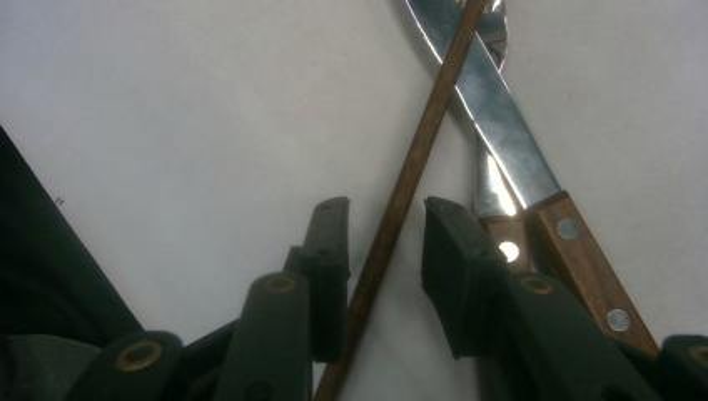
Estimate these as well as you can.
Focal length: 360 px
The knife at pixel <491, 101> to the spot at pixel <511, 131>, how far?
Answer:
1.1 centimeters
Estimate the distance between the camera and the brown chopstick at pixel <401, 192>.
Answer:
11.1 centimeters
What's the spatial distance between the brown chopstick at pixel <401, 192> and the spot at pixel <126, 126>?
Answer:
9.7 centimeters
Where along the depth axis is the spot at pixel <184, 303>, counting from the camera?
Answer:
11.9 centimeters
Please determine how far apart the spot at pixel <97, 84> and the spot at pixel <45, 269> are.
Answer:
6.7 centimeters
